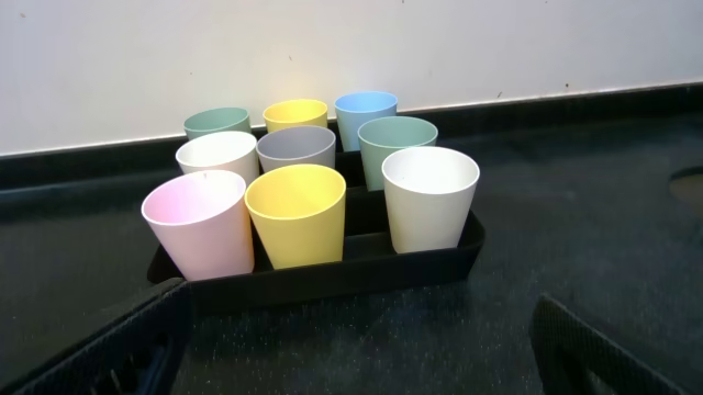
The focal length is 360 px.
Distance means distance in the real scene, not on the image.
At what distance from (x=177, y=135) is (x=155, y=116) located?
3.5 cm

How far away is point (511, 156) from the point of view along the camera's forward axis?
48.1cm

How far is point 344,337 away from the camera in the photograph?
26.0cm

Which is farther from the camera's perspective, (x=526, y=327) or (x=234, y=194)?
(x=234, y=194)

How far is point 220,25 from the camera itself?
0.420 meters

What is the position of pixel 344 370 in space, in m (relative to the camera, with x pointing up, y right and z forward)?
(-0.116, 0.000, 0.238)

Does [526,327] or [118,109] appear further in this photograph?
[118,109]

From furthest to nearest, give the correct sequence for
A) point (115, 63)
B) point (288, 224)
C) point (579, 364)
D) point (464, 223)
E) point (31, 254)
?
point (115, 63), point (31, 254), point (464, 223), point (288, 224), point (579, 364)

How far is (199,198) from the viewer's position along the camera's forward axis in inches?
11.72

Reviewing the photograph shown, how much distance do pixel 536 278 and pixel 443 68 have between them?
300 millimetres

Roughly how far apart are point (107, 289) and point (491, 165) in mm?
450

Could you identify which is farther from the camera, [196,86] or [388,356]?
[196,86]

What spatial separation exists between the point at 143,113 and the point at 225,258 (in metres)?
0.305

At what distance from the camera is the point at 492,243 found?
33.7cm

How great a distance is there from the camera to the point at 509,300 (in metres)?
0.278

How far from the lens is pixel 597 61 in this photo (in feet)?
1.621

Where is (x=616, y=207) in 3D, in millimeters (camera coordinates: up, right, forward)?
(-10, 285, 368)

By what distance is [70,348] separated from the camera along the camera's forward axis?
0.065 metres

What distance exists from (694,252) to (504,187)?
17.1 cm

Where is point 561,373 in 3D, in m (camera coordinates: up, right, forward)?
(-0.042, 0.052, 0.084)

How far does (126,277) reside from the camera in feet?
1.082

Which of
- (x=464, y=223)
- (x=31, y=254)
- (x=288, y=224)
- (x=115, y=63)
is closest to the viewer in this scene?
(x=288, y=224)

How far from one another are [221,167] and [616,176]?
448mm
